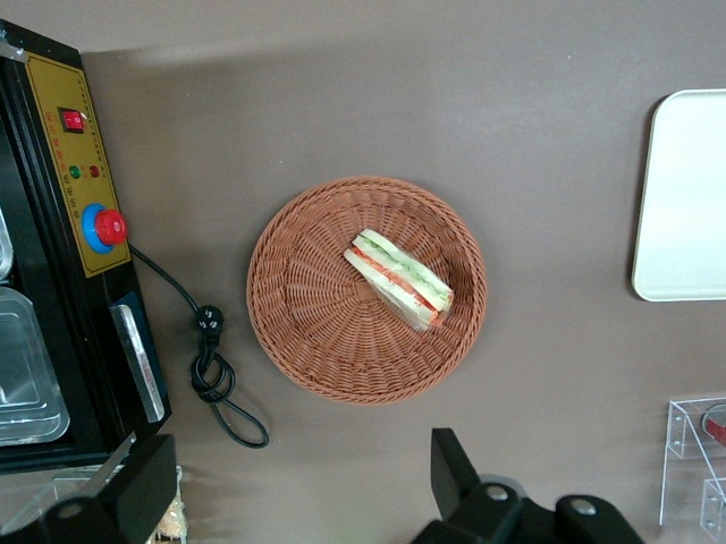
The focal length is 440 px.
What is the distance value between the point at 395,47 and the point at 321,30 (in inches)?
3.51

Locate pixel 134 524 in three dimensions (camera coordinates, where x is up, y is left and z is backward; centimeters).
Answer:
(-6.5, 6.1, -11.5)

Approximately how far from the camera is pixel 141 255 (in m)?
0.578

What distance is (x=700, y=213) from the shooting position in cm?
56.6

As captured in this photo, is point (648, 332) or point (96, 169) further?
point (648, 332)

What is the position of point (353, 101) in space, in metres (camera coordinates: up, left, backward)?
(0.215, 0.015, -0.535)

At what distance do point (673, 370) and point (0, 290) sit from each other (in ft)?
2.755

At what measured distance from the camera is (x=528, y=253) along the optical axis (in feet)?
1.906

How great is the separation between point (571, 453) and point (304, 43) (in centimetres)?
67.7

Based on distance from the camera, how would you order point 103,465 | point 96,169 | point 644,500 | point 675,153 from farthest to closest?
point 644,500 → point 675,153 → point 96,169 → point 103,465

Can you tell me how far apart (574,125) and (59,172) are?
58.0cm

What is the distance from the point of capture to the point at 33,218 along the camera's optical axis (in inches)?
16.23

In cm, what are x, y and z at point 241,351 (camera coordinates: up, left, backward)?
(-10.4, 17.5, -61.5)

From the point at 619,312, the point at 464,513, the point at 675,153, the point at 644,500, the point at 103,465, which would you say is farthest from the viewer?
the point at 644,500

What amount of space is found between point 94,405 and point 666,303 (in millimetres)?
717

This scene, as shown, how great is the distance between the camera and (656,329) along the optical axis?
607mm

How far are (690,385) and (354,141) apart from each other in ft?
1.923

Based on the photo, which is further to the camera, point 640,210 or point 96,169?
point 640,210

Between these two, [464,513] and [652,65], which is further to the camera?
[652,65]

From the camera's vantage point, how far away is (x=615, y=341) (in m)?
0.612

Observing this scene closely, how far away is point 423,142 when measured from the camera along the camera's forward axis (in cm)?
54.6

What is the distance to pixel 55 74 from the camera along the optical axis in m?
0.451

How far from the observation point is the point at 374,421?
64.1 cm
